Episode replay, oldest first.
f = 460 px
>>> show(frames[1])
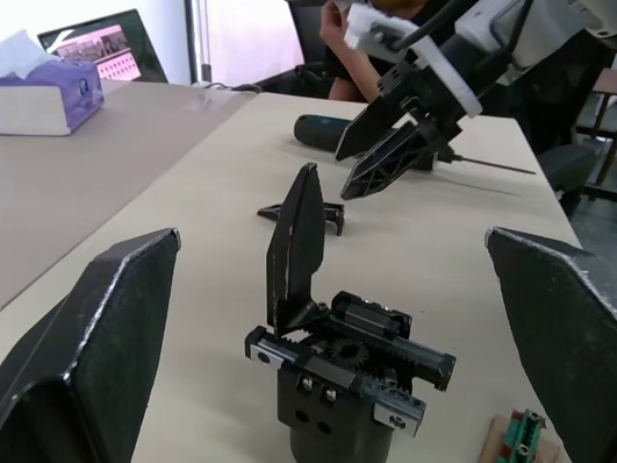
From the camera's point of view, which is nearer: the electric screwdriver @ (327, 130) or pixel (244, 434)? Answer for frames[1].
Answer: pixel (244, 434)
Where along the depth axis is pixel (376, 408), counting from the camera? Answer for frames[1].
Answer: ~0.178 meters
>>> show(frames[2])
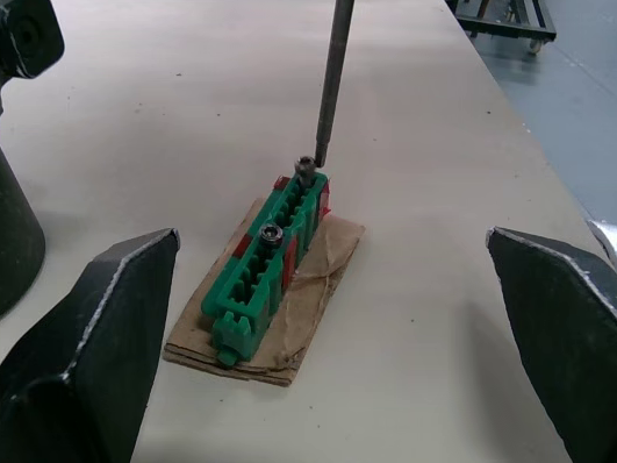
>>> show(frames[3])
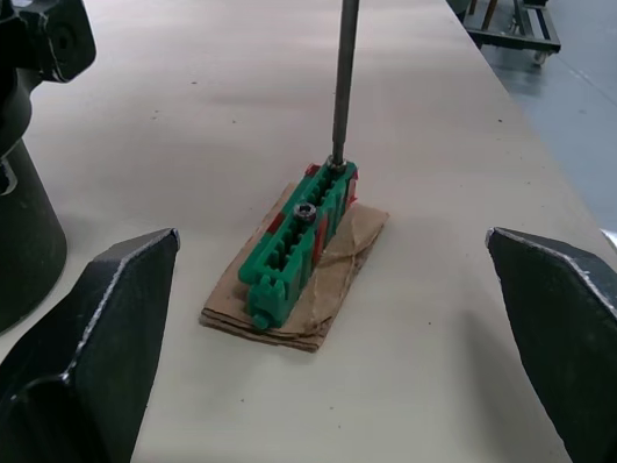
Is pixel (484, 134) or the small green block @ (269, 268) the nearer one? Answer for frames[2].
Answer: the small green block @ (269, 268)
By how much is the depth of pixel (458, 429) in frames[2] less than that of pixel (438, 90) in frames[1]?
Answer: 0.219 meters
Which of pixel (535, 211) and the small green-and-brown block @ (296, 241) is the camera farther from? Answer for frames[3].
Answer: pixel (535, 211)
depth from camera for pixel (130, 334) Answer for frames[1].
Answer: ~0.073 meters
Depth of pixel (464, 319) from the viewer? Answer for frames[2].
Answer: ~0.107 meters
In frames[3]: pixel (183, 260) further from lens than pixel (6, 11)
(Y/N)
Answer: Y
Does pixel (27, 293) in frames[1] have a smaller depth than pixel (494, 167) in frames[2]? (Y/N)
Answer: N
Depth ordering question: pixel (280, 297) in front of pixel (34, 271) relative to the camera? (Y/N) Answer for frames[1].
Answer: Y
